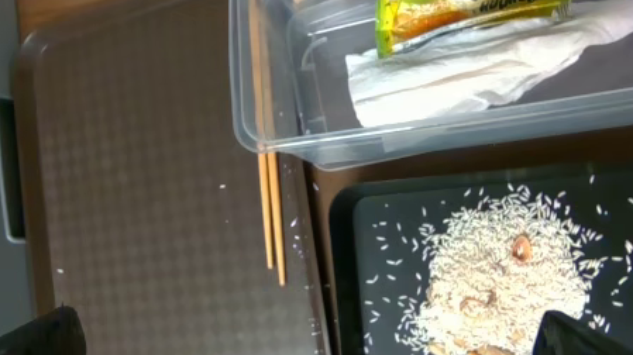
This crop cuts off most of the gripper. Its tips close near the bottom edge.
What's the forward offset of the brown tray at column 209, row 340 from the fingertips along the tool axis?
[A] 48.1 cm
[B] 23.8 cm
[B]
Where does the brown tray sit, left or right, with respect to the gripper?
[A] left
[B] right
[A]
